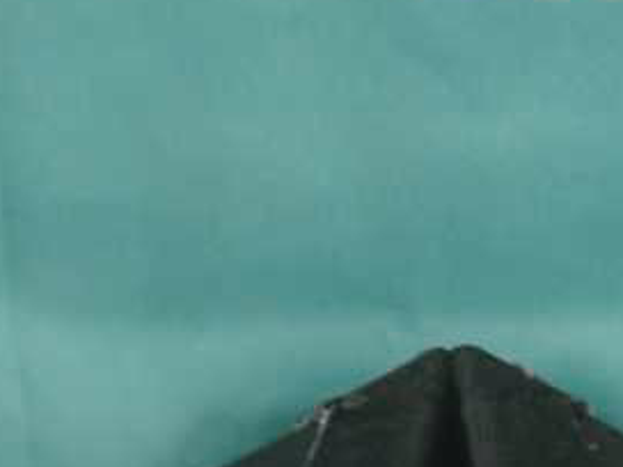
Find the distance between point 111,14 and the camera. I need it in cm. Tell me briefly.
Its depth is about 33.2 cm.
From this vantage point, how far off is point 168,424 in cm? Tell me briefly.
Roughly 36.5 cm.
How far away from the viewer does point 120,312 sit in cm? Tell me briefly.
I'd say 35.6 cm.
